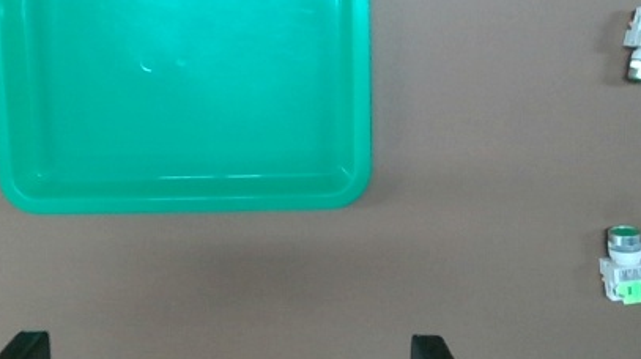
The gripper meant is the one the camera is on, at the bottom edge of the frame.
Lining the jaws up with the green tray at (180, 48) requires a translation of 7.2cm to the left and 9.0cm up.
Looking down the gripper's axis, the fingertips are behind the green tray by 39.8cm.
